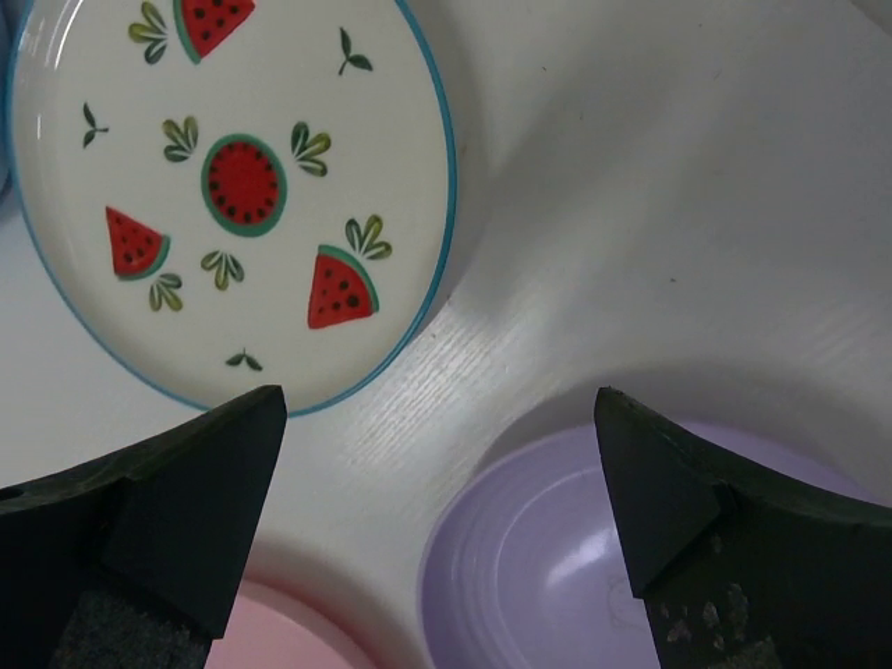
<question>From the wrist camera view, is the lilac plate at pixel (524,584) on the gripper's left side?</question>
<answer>no</answer>
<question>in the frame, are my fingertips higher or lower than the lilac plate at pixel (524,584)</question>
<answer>higher</answer>
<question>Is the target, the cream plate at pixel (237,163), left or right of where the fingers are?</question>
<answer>left</answer>
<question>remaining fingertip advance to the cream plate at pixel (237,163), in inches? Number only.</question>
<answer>4.7</answer>
